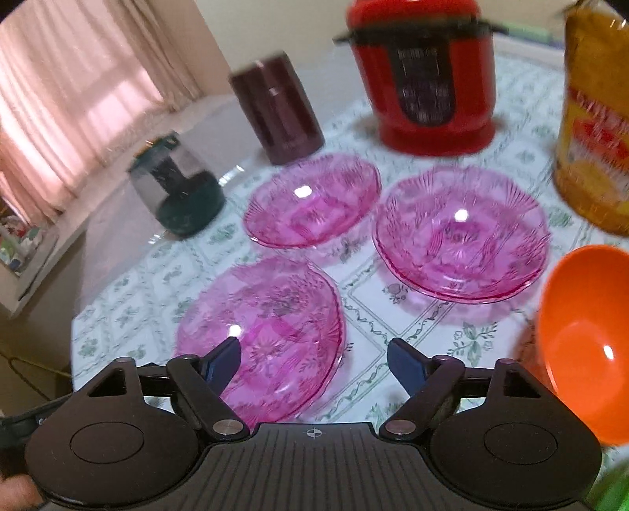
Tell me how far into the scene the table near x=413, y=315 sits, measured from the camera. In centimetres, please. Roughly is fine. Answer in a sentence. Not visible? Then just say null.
It's 26 cm away.
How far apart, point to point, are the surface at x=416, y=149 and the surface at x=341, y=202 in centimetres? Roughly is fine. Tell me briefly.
Estimated: 15 cm.
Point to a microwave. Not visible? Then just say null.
null
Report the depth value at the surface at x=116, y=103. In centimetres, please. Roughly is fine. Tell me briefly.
About 125 cm.
